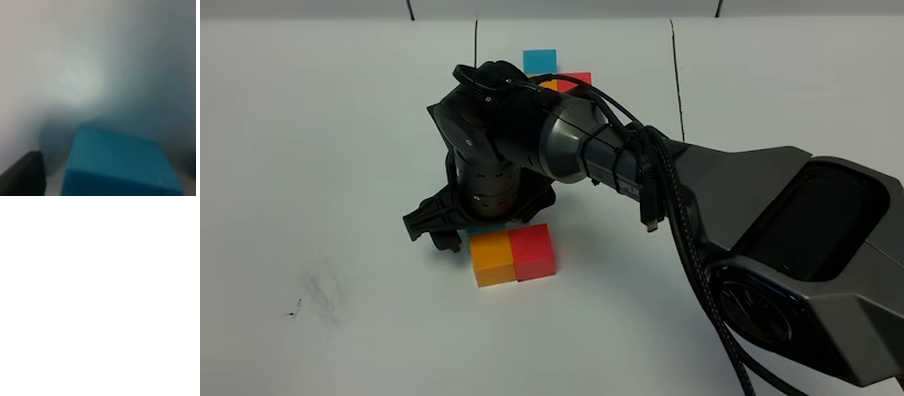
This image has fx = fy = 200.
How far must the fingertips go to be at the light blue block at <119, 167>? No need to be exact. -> around 30 mm
